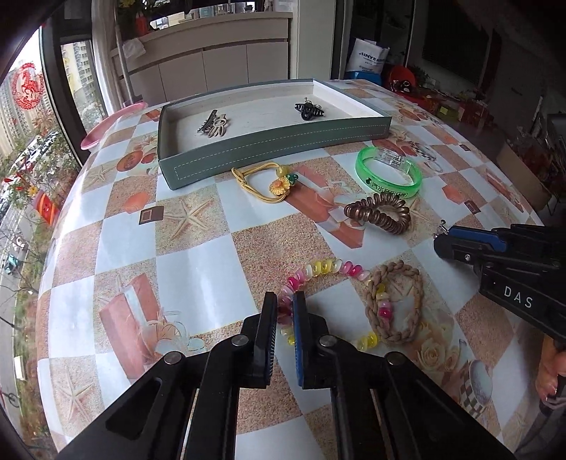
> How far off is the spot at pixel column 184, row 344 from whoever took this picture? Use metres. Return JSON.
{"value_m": 0.112}
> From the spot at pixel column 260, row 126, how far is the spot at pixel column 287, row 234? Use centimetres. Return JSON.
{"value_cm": 17.8}
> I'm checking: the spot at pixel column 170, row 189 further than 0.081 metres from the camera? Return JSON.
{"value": true}
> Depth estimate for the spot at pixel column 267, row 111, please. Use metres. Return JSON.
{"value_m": 0.291}
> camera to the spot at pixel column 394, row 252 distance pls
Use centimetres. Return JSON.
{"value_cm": 15.3}
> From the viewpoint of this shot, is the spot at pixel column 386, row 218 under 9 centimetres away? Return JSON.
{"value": false}
